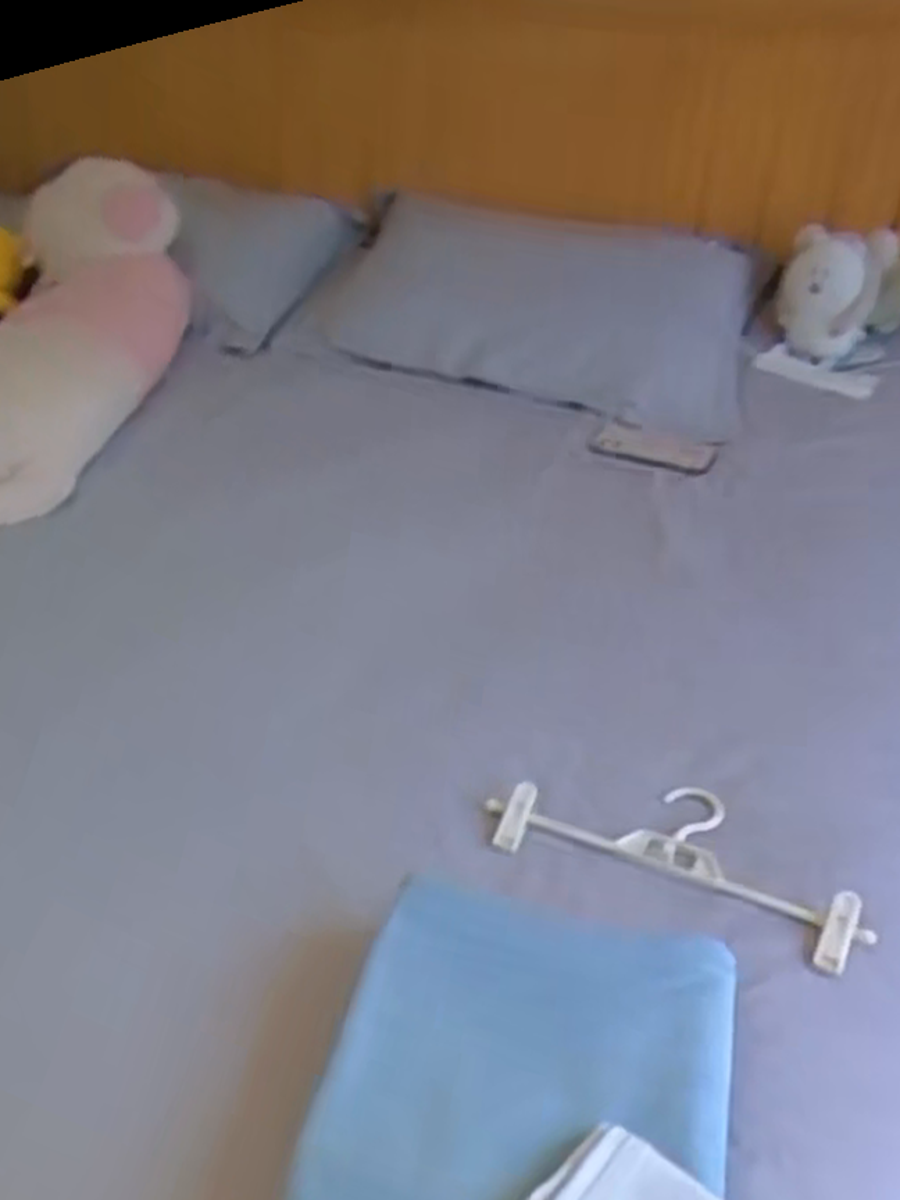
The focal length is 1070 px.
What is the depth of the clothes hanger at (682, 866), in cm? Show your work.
Opposite edges: (492, 800), (874, 944)
True size ≈ 35.1 cm
Size in the image = √((874 − 492)² + (944 − 800)²) = 408 px
Distance = focal length × true size ÷ size in the image = 1070 × 35.1 ÷ 408 = 92.1 cm
